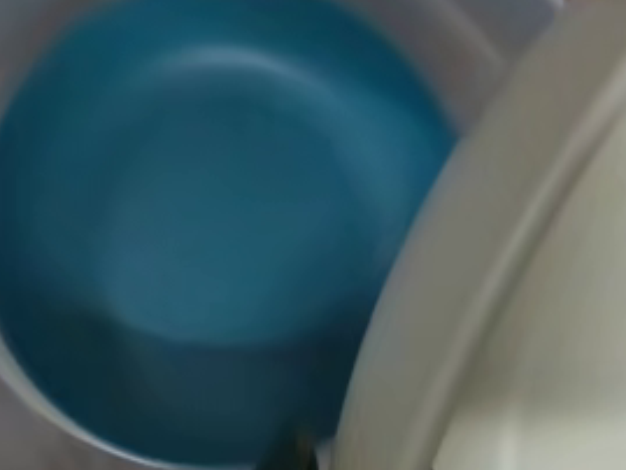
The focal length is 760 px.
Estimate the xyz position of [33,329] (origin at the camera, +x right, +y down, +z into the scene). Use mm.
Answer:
(-109, 36, 299)

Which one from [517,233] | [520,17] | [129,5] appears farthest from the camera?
[129,5]

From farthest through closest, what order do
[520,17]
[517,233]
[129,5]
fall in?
[129,5], [520,17], [517,233]

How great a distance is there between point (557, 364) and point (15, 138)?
0.851ft

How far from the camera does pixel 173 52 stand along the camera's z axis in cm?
33.4

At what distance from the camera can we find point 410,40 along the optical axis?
1.109 ft

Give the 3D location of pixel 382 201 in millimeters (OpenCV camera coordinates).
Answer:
(32, -16, 348)

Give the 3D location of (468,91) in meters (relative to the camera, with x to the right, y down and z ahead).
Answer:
(0.070, -0.064, 0.332)

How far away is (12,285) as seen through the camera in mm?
297

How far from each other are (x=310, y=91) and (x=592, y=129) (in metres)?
0.299

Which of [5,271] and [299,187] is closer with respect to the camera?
[5,271]

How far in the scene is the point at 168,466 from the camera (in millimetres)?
288

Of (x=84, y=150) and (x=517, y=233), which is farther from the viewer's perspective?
(x=84, y=150)

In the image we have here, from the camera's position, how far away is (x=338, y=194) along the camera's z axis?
352mm

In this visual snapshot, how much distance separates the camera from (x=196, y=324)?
34.2 cm

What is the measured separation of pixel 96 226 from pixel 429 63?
0.544 ft

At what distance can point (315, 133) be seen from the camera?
351 mm

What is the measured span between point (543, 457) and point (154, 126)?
10.70 inches

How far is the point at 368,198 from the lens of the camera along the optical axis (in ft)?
1.148

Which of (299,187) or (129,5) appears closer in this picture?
(129,5)

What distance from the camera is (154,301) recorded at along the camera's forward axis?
34.0 centimetres

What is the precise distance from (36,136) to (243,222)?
0.097 metres

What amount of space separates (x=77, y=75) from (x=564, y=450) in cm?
26.7
